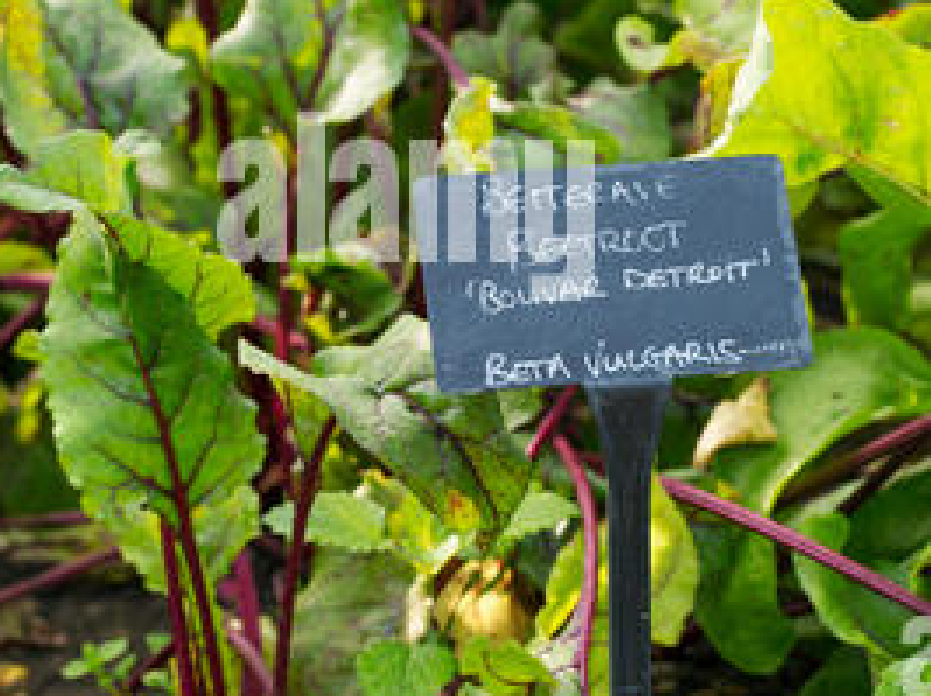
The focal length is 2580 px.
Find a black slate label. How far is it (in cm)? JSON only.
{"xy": [610, 274], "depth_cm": 65.1}
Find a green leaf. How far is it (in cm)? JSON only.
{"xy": [141, 389], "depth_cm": 70.5}
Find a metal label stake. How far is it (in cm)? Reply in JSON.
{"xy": [631, 550], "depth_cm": 66.4}
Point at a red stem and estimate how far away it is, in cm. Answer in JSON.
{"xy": [292, 610], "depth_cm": 73.6}
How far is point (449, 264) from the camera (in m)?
0.646
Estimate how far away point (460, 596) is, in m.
0.746
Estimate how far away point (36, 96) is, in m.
0.794
